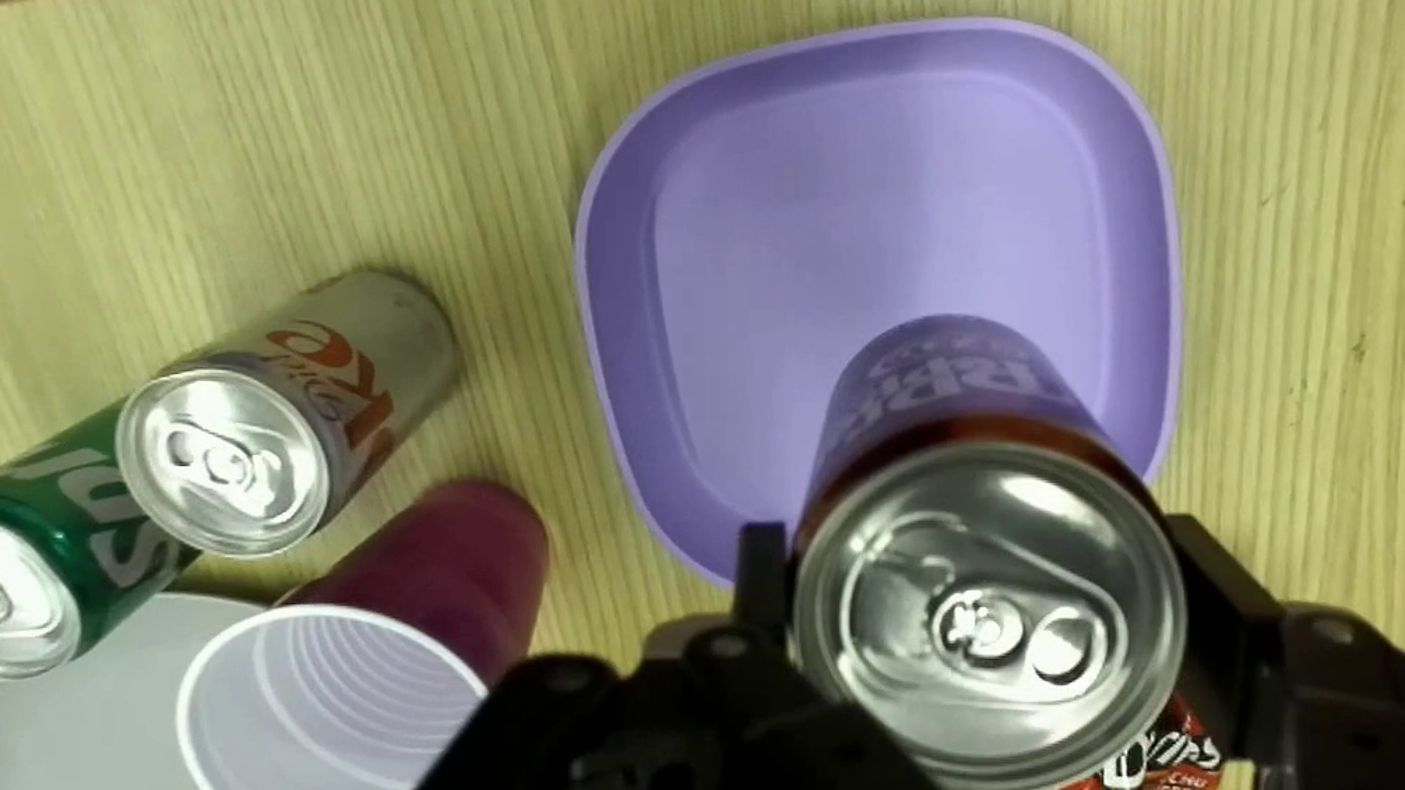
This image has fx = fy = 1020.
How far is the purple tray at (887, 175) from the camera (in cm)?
31.2
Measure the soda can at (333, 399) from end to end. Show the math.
Physical span ≈ 10.9 cm
Endpoints: (143, 503), (452, 335)
Span in the image = √((452 - 143)² + (503 - 335)²) = 352 px
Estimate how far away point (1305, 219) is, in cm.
33.5
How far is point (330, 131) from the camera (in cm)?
33.3
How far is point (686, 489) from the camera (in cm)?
36.7
